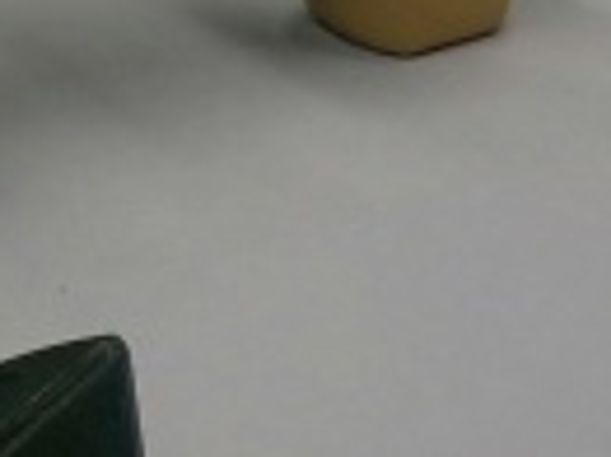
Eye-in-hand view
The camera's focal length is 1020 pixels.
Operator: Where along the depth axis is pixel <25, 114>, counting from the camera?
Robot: 0.357m.
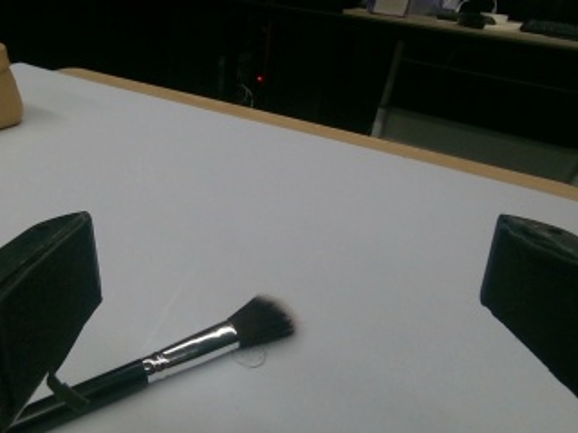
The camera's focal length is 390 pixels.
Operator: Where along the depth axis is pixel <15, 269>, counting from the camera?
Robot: 0.060m.
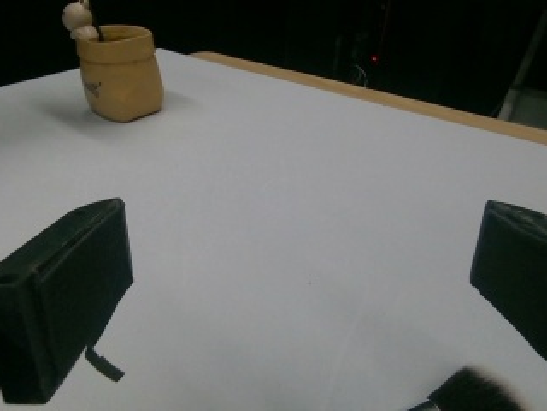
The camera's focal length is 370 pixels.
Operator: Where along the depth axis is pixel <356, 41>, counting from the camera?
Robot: 1.842m.
